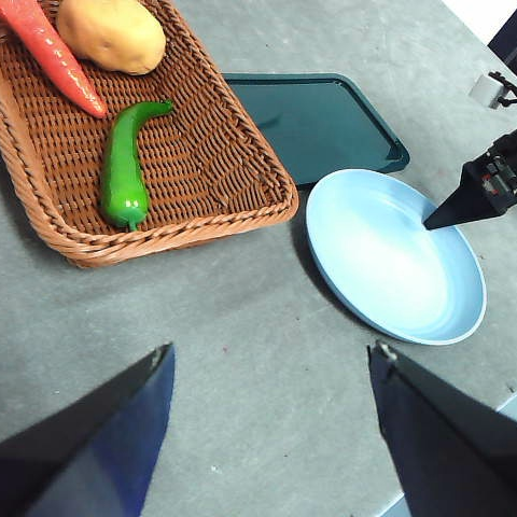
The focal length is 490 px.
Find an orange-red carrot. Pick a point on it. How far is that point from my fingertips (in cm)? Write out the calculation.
Where the fingertips would meet: at (274, 357), depth ≈ 13.3 cm
Orange-red carrot: at (52, 49), depth ≈ 37.7 cm
Ahead = object depth - fingertip depth = 37.7 - 13.3 = 24.4 cm
Right of the fingertips ≈ -17.0 cm
Down from the fingertips ≈ -18.8 cm
Total distance = √(ahead² + right² + down²) = √(24.4² + (-17.0)² + (-18.8)²) = 35.2 cm
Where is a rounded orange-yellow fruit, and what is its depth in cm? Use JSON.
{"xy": [113, 32], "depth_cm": 40.7}
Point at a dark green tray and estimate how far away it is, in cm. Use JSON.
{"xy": [315, 120], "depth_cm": 56.7}
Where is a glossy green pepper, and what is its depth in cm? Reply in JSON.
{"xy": [123, 162], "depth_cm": 35.4}
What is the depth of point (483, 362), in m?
0.460
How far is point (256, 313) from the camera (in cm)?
38.1
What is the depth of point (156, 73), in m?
0.464
